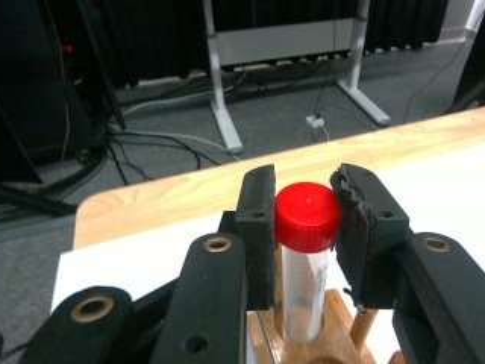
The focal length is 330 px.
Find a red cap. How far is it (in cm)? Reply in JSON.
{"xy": [308, 216], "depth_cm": 8.5}
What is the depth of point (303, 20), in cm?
184.2
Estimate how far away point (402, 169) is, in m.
0.364
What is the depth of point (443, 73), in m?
2.066
